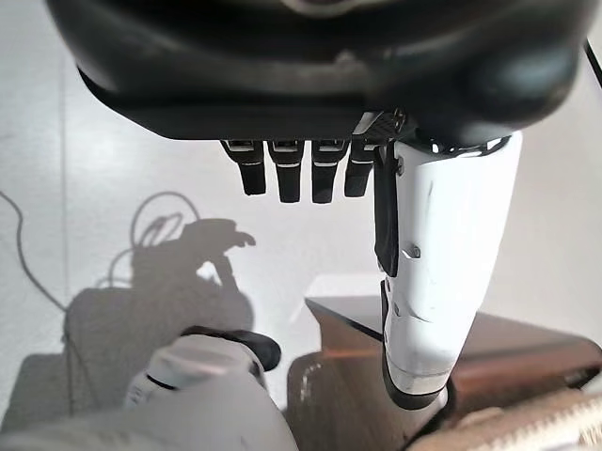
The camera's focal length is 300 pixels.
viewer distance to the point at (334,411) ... 59 centimetres
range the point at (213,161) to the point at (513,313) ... 82 centimetres
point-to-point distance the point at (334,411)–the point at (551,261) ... 73 centimetres
